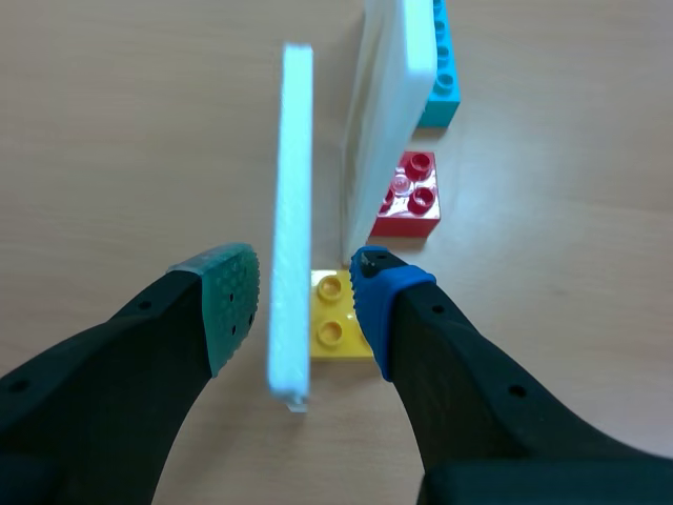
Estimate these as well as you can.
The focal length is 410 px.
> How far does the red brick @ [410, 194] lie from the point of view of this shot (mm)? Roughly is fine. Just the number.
171
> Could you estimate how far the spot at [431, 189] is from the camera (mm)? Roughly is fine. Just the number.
171
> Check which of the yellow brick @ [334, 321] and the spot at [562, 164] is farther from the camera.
spot at [562, 164]
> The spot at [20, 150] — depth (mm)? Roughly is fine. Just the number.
194
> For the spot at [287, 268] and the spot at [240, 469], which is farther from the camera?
spot at [240, 469]
